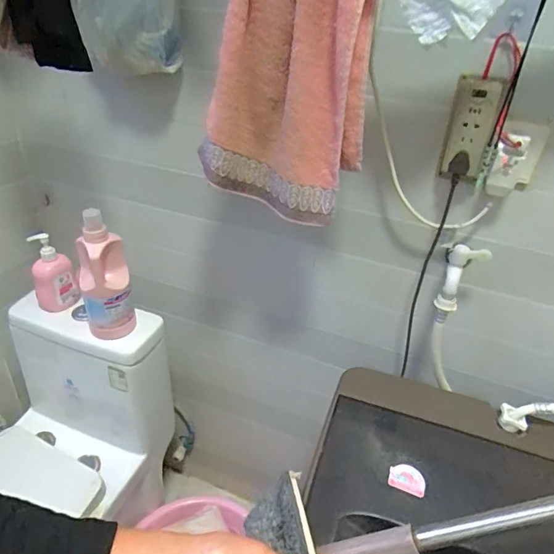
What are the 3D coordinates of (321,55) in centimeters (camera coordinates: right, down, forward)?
(5.9, -29.0, 56.2)

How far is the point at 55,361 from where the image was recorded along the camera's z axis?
117.8 cm

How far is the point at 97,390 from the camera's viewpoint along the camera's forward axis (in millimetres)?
1154

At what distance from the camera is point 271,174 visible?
66.3 cm

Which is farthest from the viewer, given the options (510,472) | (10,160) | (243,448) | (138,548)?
(243,448)

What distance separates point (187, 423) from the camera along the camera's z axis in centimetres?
133.6

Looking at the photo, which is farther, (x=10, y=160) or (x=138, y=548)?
(x=10, y=160)

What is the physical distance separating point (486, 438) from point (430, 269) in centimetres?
29.8

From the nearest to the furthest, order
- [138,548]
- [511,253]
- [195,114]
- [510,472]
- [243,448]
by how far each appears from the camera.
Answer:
1. [138,548]
2. [510,472]
3. [511,253]
4. [195,114]
5. [243,448]

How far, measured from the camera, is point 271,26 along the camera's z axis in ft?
1.80

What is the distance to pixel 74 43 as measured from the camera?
649 mm

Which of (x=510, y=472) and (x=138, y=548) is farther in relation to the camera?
(x=510, y=472)

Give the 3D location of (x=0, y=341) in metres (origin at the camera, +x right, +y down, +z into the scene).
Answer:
(-0.733, 0.171, 1.137)

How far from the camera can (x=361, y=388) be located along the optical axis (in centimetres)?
72.0

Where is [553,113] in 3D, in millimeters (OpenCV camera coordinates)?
(412, -243, 640)

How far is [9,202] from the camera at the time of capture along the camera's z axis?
1.02 meters

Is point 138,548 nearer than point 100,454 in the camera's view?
Yes

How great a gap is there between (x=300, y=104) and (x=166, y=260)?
22.87 inches

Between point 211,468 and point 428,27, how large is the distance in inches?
52.30

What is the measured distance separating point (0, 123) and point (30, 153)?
0.08 metres

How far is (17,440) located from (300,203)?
0.92m

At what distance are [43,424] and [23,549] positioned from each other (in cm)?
87.3

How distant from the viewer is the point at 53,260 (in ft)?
3.07
